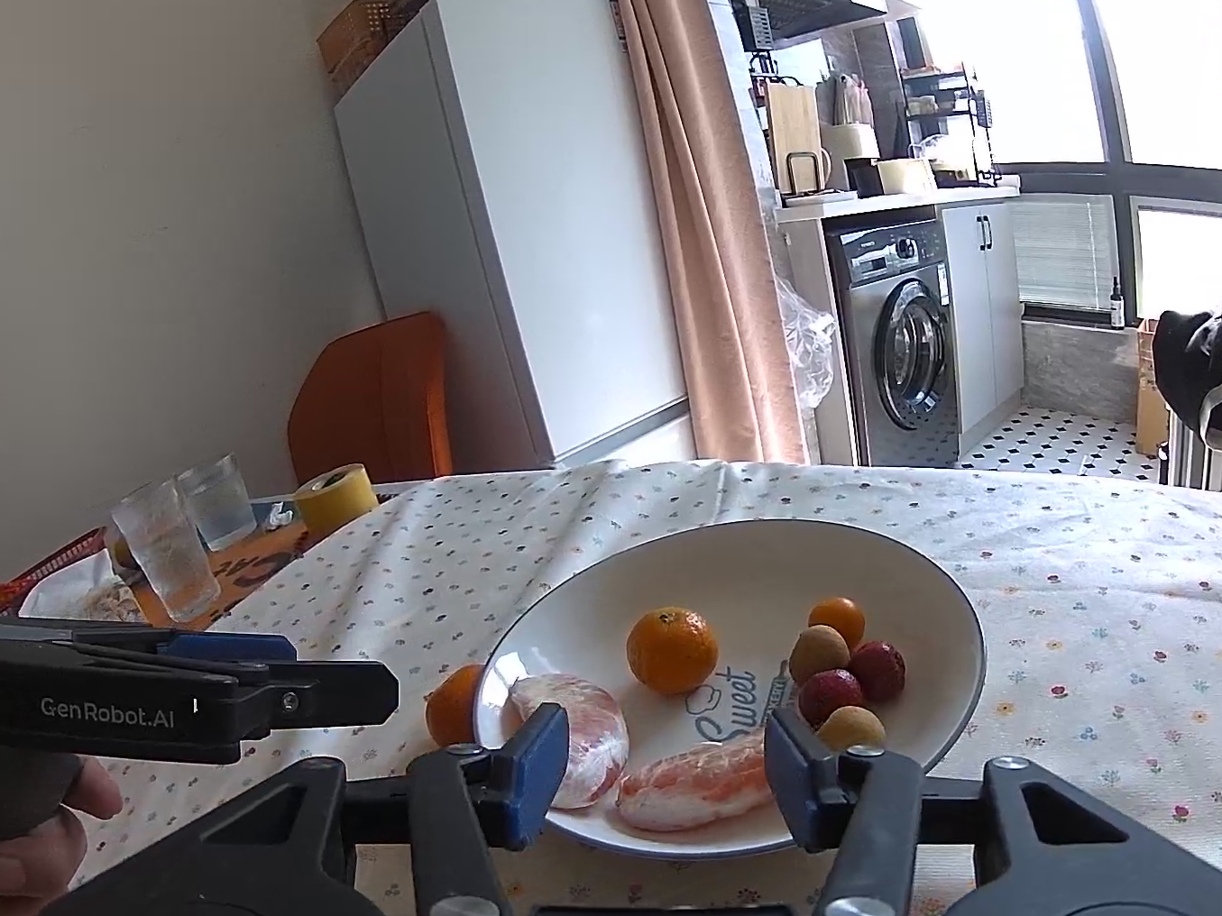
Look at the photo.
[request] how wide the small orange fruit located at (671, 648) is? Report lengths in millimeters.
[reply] 38 mm.
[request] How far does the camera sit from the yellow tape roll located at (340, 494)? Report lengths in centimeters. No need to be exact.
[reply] 59 cm.
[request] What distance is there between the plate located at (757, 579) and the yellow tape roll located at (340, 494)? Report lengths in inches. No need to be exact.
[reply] 17 in.
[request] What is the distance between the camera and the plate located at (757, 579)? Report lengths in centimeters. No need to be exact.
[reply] 34 cm.
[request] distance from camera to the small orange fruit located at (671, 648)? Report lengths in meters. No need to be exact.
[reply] 0.28 m.
